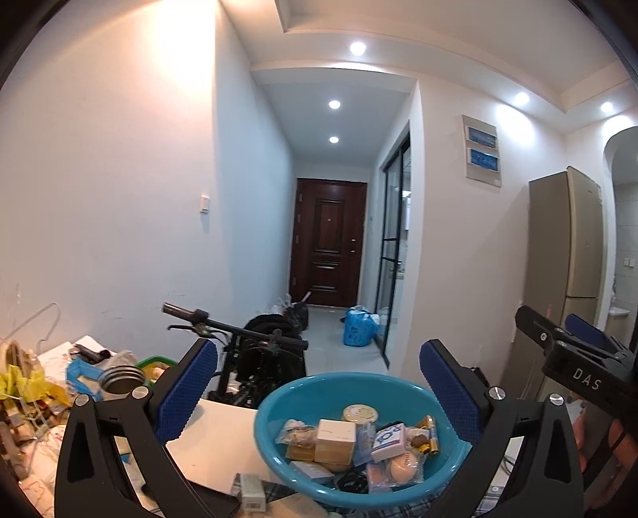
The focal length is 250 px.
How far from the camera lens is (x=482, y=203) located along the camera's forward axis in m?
1.33

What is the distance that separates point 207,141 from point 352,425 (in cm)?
136.9

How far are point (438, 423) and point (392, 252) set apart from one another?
232.3 cm

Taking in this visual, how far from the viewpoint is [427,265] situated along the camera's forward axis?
4.591 ft

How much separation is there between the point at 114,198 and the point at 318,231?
11.676 ft

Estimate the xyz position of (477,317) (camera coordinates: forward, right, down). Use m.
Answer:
(1.405, 1.087, 0.330)

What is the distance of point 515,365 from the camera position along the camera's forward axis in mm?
1295

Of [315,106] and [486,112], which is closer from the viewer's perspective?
[486,112]

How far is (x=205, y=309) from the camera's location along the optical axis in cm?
131.9

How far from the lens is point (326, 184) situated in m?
3.95

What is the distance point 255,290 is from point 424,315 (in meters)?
1.54

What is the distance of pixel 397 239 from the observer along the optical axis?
91.62 inches

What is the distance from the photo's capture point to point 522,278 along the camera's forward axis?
135.1 centimetres

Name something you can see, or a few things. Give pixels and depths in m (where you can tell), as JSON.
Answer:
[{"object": "turquoise plastic basin", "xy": [302, 394], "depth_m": 0.435}, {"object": "cream box", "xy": [336, 436], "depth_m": 0.311}, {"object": "bicycle handlebar", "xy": [223, 325]}, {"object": "small white box", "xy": [252, 492]}, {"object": "round tin", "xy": [359, 413], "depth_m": 0.417}, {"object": "white table", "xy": [215, 442], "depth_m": 0.336}]

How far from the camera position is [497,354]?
1420 mm

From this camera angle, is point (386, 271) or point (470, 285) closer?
point (470, 285)

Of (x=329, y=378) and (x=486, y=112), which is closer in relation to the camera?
(x=329, y=378)

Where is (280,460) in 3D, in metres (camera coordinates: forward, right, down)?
(0.238, -0.048, 0.241)
